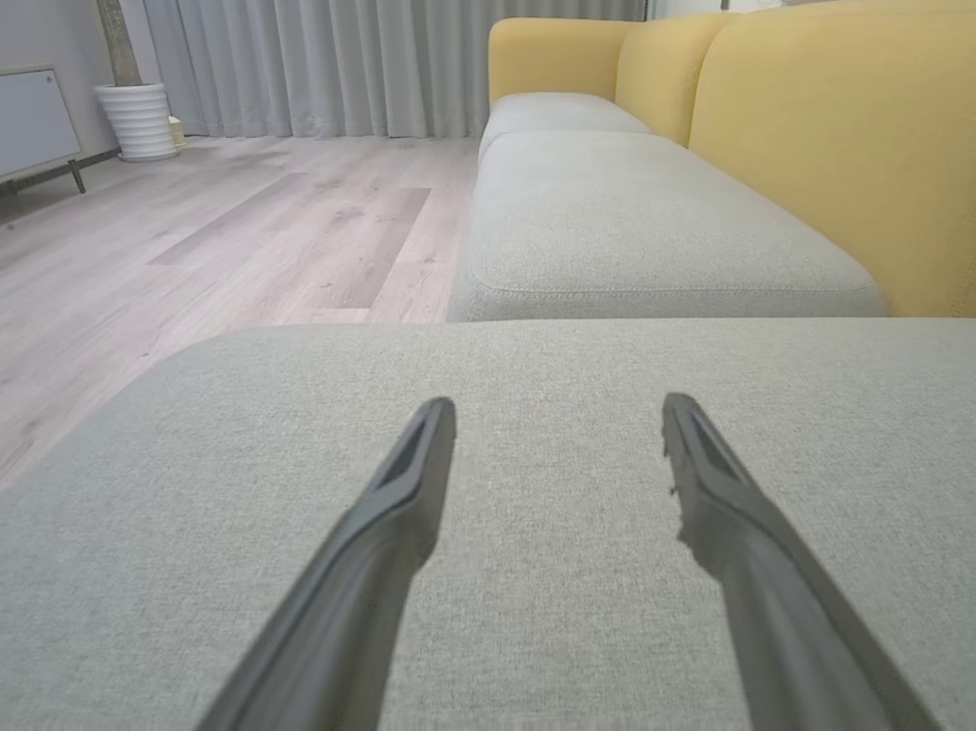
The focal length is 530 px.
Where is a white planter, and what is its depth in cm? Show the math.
Position in the image: (136, 102)
Endpoints: (113, 126), (170, 113)
Size in the image = √((170 − 113)² + (126 − 113)²) = 58 px
True size ≈ 28.8 cm
Distance from the camera = focal length × true size / size in the image = 530 × 28.8 / 58 = 263.2 cm
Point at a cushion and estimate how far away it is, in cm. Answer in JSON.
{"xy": [619, 232], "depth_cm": 70.8}
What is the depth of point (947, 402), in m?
0.350
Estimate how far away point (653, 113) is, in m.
1.843
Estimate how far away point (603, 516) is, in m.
0.264
